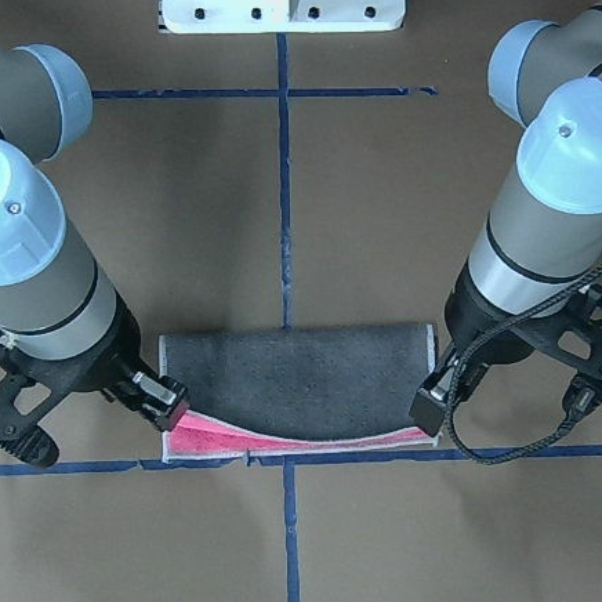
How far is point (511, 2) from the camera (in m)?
1.064
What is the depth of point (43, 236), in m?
0.531
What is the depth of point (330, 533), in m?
0.810
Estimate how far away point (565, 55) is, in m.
0.679
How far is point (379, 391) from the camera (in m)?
0.854
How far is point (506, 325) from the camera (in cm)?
64.3
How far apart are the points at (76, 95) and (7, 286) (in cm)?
20.6
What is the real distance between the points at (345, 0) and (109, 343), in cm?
55.3
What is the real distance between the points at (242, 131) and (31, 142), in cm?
34.0
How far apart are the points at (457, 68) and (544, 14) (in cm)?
13.2
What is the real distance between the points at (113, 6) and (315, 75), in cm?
23.3
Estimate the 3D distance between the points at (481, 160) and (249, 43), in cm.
28.1
